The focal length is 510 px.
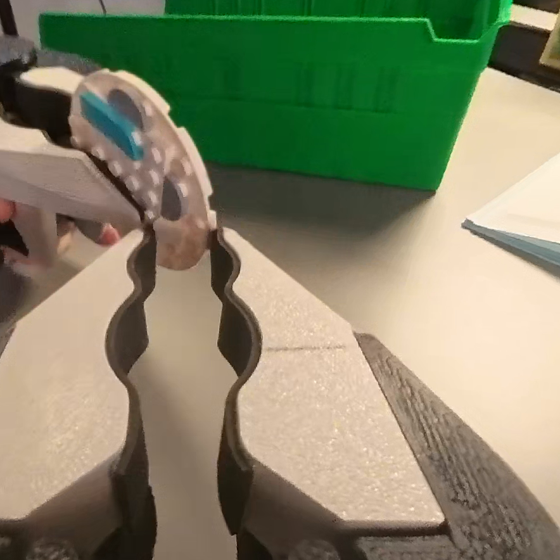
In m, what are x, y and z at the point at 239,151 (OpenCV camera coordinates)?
(-0.033, -0.090, 0.358)

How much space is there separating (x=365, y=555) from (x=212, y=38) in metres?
0.30

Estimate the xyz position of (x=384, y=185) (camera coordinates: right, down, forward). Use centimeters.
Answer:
(6.2, -6.1, 34.9)

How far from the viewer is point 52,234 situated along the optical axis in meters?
0.18

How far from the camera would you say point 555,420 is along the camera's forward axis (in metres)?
0.22

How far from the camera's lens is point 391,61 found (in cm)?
29.0

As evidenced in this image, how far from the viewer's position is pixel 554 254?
0.949ft

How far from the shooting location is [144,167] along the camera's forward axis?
0.450ft

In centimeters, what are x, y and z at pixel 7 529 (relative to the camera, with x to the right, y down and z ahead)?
(-3.4, 3.1, 5.8)

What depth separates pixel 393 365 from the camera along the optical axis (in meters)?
0.09

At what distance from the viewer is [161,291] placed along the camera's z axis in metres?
0.26

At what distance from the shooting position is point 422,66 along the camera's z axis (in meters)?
0.29

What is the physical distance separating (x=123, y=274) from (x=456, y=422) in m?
0.07

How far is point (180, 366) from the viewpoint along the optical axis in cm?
22.5
